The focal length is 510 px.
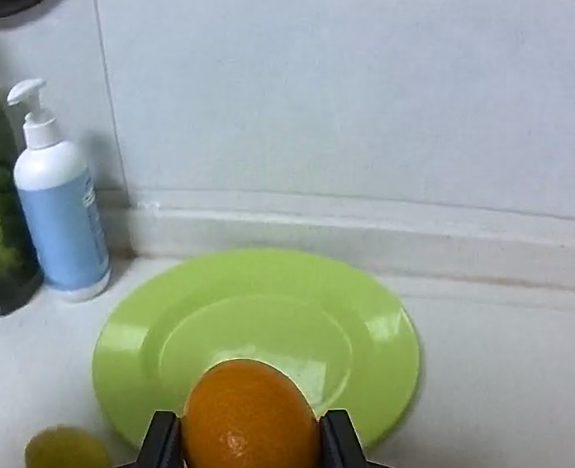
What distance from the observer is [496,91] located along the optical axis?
355mm

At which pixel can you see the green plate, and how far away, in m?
(259, 315), 0.380 m

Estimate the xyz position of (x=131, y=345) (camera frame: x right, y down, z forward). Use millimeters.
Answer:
(-108, 77, 338)

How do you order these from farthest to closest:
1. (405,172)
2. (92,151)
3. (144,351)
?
(92,151)
(405,172)
(144,351)

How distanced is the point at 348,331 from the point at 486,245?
14.5 cm

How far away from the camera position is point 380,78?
36.6 cm

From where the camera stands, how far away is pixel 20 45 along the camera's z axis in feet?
1.253

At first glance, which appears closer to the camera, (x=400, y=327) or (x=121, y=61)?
(x=400, y=327)

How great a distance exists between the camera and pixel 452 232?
16.03 inches

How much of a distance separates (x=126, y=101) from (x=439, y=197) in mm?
270

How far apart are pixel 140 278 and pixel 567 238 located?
37.7 cm

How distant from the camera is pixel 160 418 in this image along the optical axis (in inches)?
4.29

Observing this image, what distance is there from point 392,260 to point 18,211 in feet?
1.038

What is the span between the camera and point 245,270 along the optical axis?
0.410 meters

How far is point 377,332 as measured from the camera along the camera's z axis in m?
0.348

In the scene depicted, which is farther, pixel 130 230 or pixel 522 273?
pixel 130 230

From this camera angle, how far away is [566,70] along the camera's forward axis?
334 millimetres

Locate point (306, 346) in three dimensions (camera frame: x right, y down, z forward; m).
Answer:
(0.013, 0.078, 0.350)
